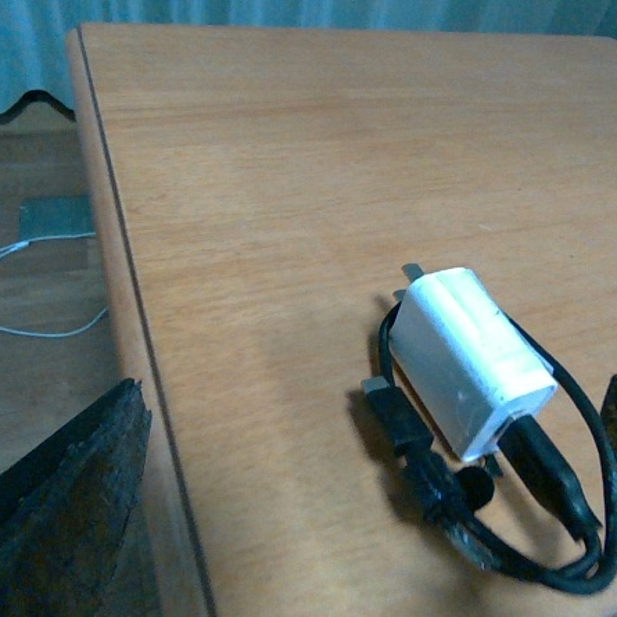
fingertips to the white plug at (x=470, y=366) along approach axis = 4.8 centimeters
lateral move to align with the white plug at (x=470, y=366) = Right by 3.6 centimeters
